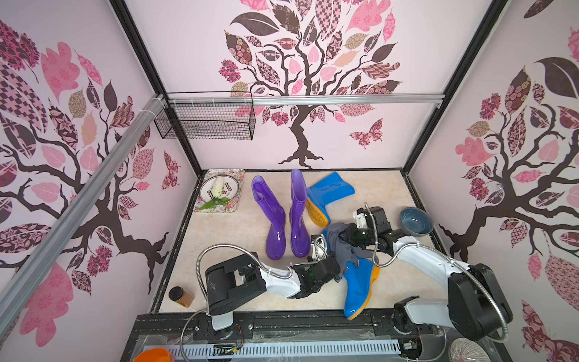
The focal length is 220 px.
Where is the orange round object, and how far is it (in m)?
(148, 355), 0.642 m
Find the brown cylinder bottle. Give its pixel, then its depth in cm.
(181, 296), 73.1 cm
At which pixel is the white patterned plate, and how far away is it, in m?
(231, 186), 1.149 m
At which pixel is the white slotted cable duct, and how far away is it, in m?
(198, 353), 0.707 m
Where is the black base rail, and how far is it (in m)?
(175, 329), 0.755 m
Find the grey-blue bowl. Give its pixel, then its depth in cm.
(415, 223), 100.4 cm
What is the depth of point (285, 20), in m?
0.739
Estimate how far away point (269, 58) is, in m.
0.835
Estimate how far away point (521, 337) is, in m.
0.658
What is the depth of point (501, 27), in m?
0.720
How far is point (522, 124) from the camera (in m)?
0.646
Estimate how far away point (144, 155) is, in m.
0.828
